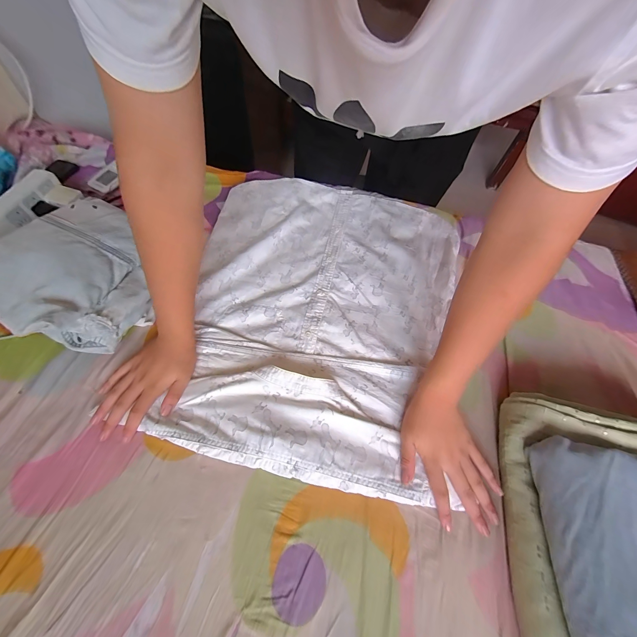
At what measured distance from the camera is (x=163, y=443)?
15.55 inches

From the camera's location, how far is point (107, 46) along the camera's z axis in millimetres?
206

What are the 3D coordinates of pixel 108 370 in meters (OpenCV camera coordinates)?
(-0.342, 0.085, 0.443)

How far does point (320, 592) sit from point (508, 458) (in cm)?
29.6

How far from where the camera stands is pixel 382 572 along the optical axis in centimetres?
33.0

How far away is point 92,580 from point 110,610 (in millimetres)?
39

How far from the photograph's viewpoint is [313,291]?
52.3 cm

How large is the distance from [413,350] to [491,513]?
240 millimetres

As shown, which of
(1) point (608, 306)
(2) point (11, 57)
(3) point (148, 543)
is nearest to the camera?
(3) point (148, 543)

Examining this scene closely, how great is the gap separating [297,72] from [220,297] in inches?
14.40

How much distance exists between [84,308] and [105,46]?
0.309m

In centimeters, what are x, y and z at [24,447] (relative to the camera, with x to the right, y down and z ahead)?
(-41.4, 18.2, 38.2)

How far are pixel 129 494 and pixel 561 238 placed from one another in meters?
0.586

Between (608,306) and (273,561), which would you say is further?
(608,306)

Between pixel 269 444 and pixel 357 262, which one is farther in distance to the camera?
pixel 357 262

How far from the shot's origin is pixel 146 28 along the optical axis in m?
0.200

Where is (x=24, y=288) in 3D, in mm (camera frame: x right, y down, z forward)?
(-419, -43, 388)

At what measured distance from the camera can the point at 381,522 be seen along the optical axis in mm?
355

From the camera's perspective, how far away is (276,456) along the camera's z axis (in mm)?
373

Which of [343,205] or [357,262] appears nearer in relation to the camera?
[357,262]

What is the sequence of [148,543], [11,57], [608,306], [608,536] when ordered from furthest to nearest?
[11,57]
[608,306]
[148,543]
[608,536]

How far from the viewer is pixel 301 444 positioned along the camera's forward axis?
38.0 centimetres

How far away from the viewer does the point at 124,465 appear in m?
0.378
